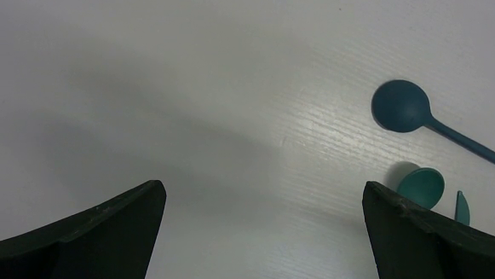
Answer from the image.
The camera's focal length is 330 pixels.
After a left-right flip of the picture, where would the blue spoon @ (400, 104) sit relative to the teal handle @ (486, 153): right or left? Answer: right
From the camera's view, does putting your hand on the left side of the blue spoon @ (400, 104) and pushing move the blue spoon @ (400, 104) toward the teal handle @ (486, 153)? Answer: yes
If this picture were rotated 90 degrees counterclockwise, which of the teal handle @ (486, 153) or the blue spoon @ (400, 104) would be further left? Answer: the blue spoon
